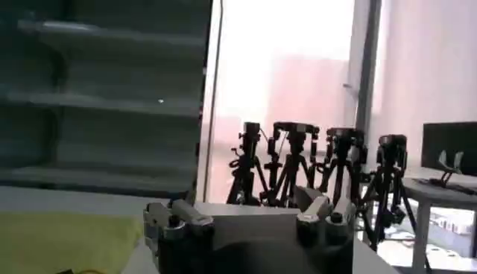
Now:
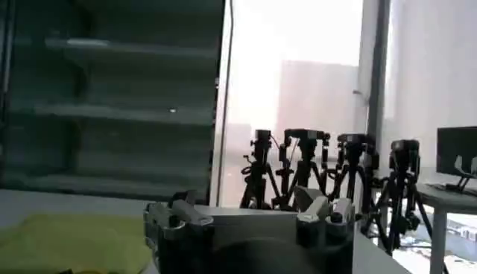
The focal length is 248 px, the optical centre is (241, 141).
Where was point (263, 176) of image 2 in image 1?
[251, 170]
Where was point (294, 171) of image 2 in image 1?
[282, 165]
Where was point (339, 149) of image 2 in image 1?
[328, 143]
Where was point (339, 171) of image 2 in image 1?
[327, 165]
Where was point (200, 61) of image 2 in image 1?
[187, 50]
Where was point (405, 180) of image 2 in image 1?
[392, 174]
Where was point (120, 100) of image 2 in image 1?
[102, 89]
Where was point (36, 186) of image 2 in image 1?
[10, 179]
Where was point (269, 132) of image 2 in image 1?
[258, 124]
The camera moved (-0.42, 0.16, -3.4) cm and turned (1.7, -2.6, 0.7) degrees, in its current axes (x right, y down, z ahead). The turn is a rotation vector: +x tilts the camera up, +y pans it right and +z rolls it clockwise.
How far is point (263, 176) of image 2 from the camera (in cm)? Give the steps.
Match in image 1: (251, 170)
Lens distortion: small
Corrected for the turn = (251, 170) rotated by (-1.7, 2.6, -0.7) degrees = (263, 177)
Disparity in y = 177 - 176 = 1 px, too small to triangulate
Depth by eye ≈ 124.0 cm
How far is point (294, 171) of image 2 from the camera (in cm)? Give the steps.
Match in image 1: (282, 165)
Lens distortion: small
Corrected for the turn = (282, 165) rotated by (-1.7, 2.6, -0.7) degrees = (294, 172)
Disparity in y = 172 - 171 = 1 px, too small to triangulate
Depth by eye ≈ 134.5 cm
